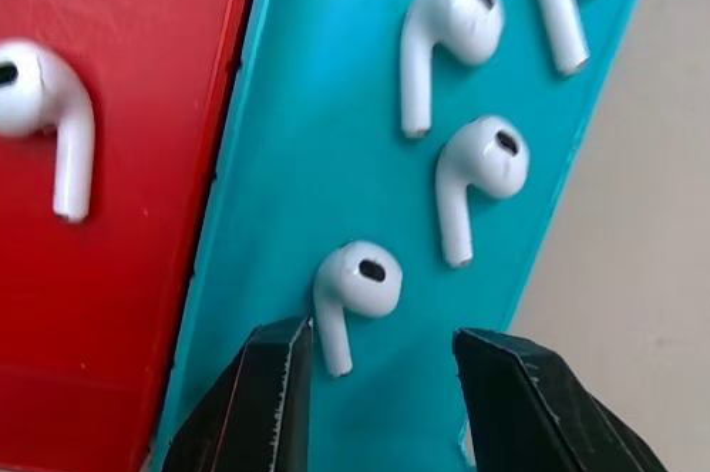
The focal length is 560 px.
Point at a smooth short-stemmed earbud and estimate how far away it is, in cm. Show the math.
Location: (360, 279)
Endpoints: (320, 339), (384, 248)
Apparent size = sqrt((384 - 320)^2 + (339 - 248)^2) = 111 px
Physical size ≈ 2.2 cm
Depth = focal length * physical size / apparent size = 560 * 2.2 / 111 = 11.1 cm
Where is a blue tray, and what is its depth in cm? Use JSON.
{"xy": [319, 172], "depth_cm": 10.4}
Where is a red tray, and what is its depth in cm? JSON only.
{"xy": [37, 322], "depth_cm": 10.3}
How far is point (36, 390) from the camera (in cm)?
10.2
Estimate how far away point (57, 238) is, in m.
0.099
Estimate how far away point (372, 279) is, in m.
0.105
